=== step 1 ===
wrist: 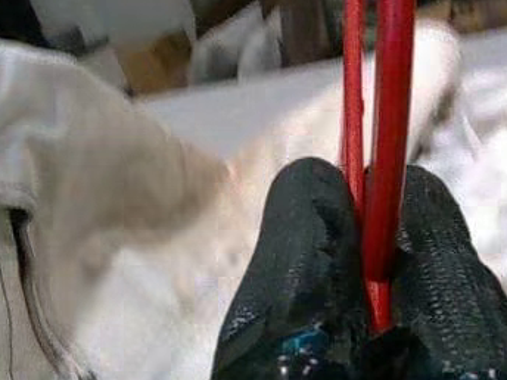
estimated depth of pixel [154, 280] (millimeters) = 351
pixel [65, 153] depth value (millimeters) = 336
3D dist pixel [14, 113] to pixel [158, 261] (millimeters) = 119
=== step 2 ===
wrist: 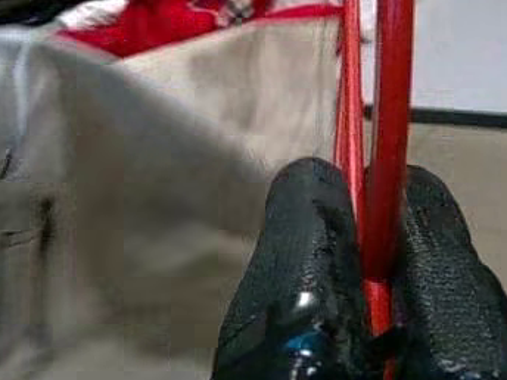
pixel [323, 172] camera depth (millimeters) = 80
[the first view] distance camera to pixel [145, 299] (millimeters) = 338
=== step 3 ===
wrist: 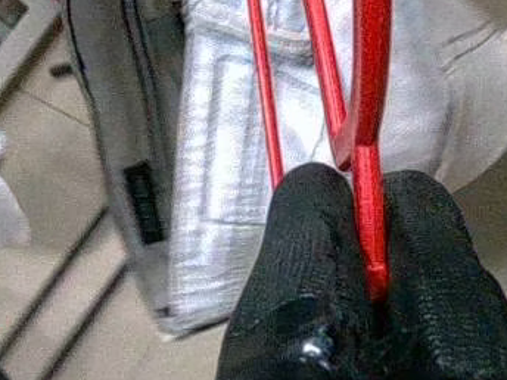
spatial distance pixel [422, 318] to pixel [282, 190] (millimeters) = 26
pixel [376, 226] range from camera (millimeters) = 77
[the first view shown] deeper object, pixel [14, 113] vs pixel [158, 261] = pixel [158, 261]
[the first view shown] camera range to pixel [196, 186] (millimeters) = 426
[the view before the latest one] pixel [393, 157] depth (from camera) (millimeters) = 72
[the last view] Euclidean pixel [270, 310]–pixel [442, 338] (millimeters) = 18
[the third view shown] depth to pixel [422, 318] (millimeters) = 63
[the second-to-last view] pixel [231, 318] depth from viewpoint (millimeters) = 67
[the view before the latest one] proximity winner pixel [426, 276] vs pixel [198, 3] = pixel [426, 276]
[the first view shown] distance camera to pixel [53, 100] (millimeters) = 333
